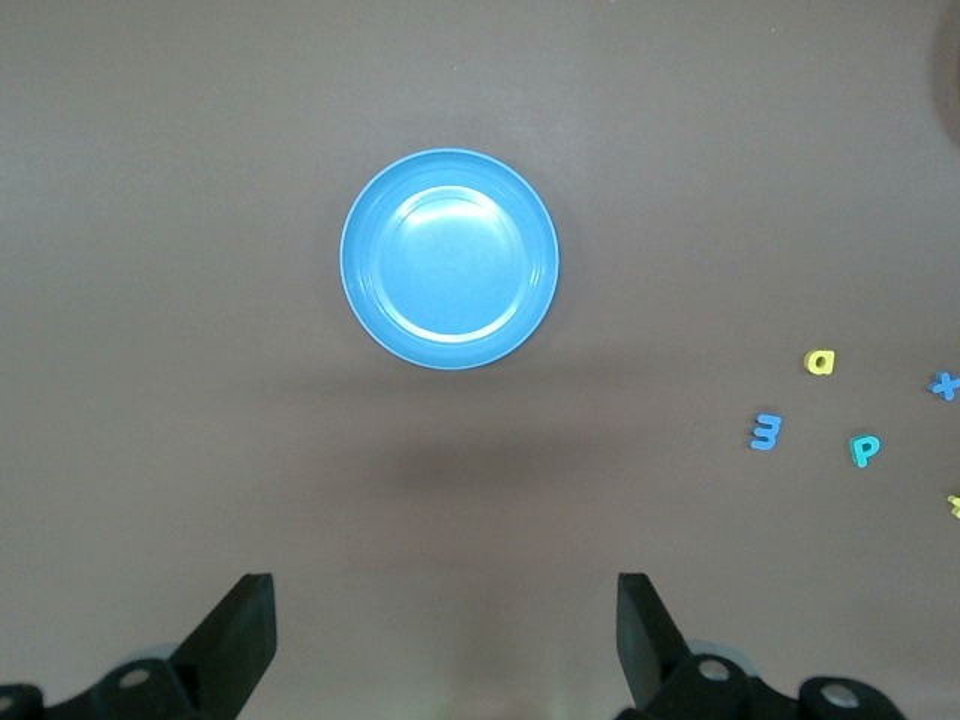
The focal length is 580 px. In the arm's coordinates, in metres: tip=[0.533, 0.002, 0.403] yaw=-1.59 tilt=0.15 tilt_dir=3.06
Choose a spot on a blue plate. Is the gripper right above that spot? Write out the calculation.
Blue plate: at (447, 248)
Going straight down, the gripper lands at: (477, 331)
Offset right in the image: about -0.026 m
Offset up in the image: about 0.078 m
Image right, in the arm's axes = (cos(yaw), sin(yaw)) = (cos(-1.59), sin(-1.59)) = (-0.019, -1.000)
Image up, in the arm's axes = (-sin(yaw), cos(yaw)) = (1.000, -0.019)
Move = offset right * image right + offset up * image up = -0.026 * (-0.019, -1.000) + 0.078 * (1.000, -0.019) = (0.078, 0.025) m
New position = tip + move = (0.533, 0.002) + (0.078, 0.025) = (0.611, 0.027) m
Length of the move = sqrt(0.078^2 + 0.025^2) = 0.082 m
Lined up (within 0.02 m)? 0.082 >= 0.02, so no
